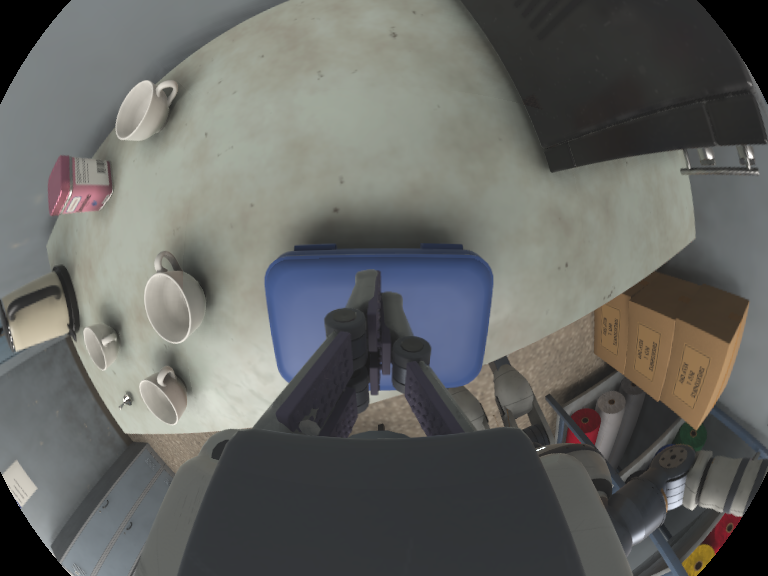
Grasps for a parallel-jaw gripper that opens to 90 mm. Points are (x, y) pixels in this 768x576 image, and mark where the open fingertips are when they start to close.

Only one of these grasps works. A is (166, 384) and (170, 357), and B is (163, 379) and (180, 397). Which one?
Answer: A

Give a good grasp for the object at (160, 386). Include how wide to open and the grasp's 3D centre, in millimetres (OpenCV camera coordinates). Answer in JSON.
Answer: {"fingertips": [[152, 364], [190, 396]], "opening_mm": 86, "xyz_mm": [-332, 144, 283]}

